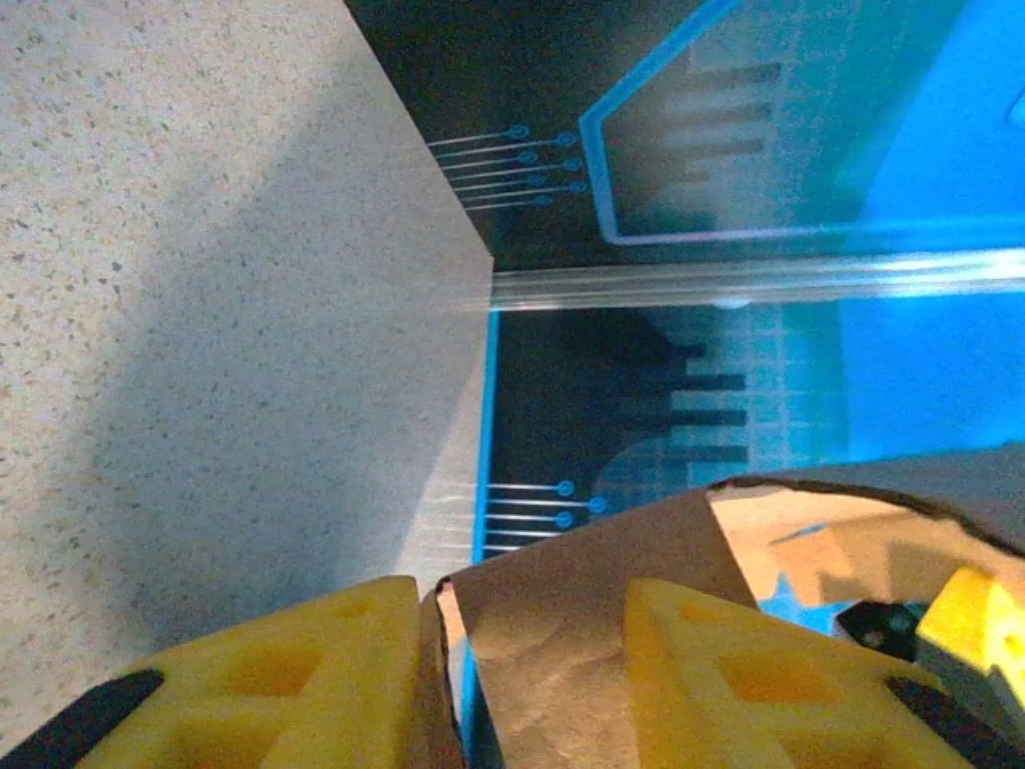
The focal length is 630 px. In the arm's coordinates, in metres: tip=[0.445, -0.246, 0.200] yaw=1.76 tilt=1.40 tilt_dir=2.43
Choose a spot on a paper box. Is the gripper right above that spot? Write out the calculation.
Paper box: pixel (593, 595)
Spot straight below the gripper: left of the picture
Gap right in the picture ≈ 0.038 m
Gap up in the picture ≈ -0.002 m
Picture right, in the arm's axes = (cos(yaw), sin(yaw)) = (cos(1.76), sin(1.76)) = (-0.188, 0.982)
Picture up, in the arm's axes = (-sin(yaw), cos(yaw)) = (-0.982, -0.188)
Move = gap right · picture right + gap up · picture up = 0.038 · (-0.188, 0.982) + (-0.002) · (-0.982, -0.188) = (-0.005, 0.038) m
Target = tip + move = (0.445, -0.246) + (-0.005, 0.038) = (0.440, -0.208) m
Length of the move = √((-0.005)² + 0.038²) = 0.038 m
Lined up (within 0.02 m)? 0.038 ≥ 0.02, so no
